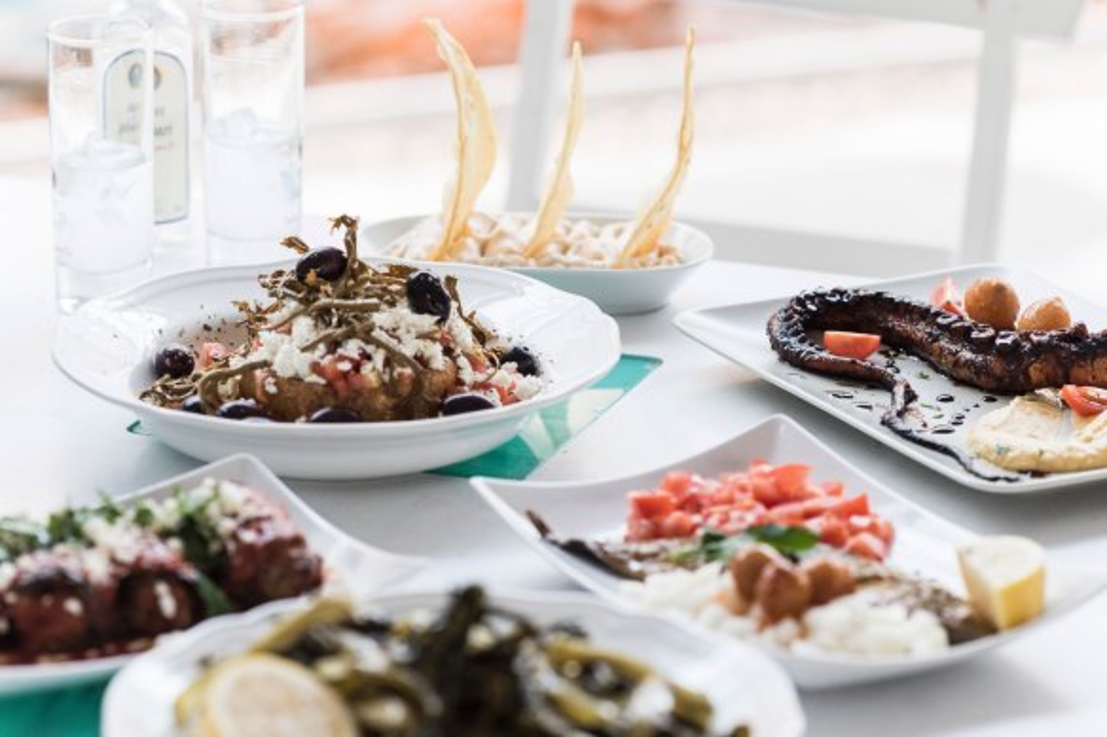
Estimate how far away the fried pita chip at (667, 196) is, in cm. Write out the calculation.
Opposite edges: (694, 29), (619, 266)
True size: about 15.0 cm
Size in the image = sqrt((694 - 619)^2 + (266 - 29)^2) = 249 px
Focal length: about 2730 px
Depth = focal length * true size / size in the image = 2730 * 15.0 / 249 = 164.5 cm
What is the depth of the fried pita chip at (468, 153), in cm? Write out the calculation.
Opposite edges: (438, 19), (442, 260)
True size: about 14.6 cm
Size in the image = sqrt((442 - 438)^2 + (260 - 19)^2) = 241 px
Depth = focal length * true size / size in the image = 2730 * 14.6 / 241 = 165.4 cm
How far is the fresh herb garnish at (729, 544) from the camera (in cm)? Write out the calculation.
Opposite edges: (678, 547), (817, 545)
True size: about 6.2 cm
Size in the image = sqrt((817 - 678)^2 + (547 - 545)^2) = 139 px
Depth = focal length * true size / size in the image = 2730 * 6.2 / 139 = 121.8 cm
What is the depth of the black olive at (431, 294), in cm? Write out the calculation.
Opposite edges: (427, 272), (427, 315)
True size: about 2.2 cm
Size in the image = 315 - 272 = 43 px
Depth = focal length * true size / size in the image = 2730 * 2.2 / 43 = 139.7 cm
